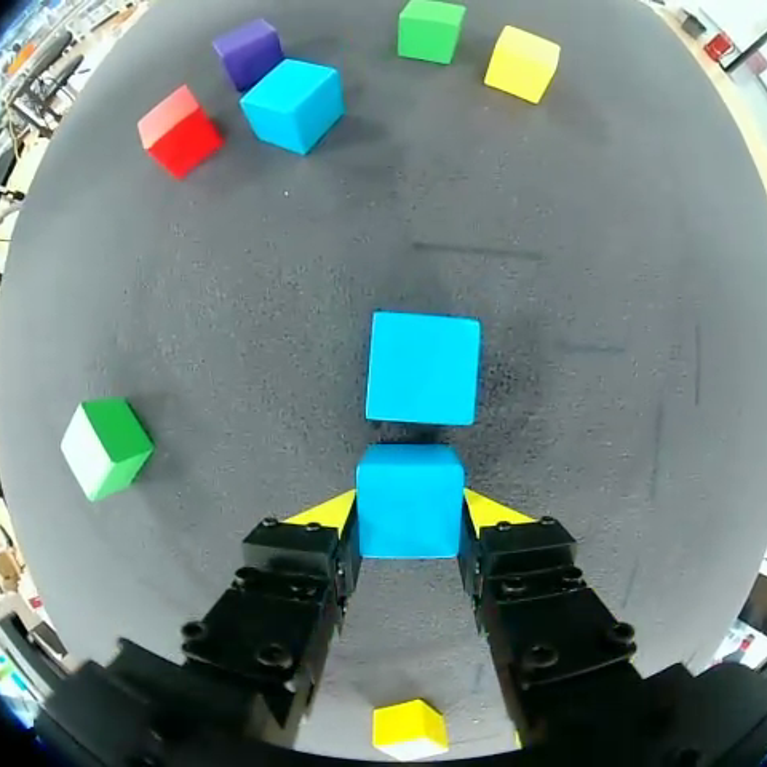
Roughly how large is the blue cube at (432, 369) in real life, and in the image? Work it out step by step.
True size ≈ 2.9 cm
Endpoints: (370, 365), (477, 373)
Apparent size = √((477 − 370)² + (373 − 365)²) = 107 px
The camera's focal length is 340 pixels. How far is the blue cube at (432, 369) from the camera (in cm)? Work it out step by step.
Distance from the camera = focal length × true size ÷ apparent size = 340 × 2.9 ÷ 107 = 9.2 cm
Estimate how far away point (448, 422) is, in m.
0.093
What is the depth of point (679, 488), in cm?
13.3
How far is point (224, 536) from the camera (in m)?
0.114
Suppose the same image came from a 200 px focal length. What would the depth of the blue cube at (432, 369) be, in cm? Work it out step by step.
Distance from the camera = focal length × true size ÷ apparent size = 200 × 2.9 ÷ 107 = 5.4 cm
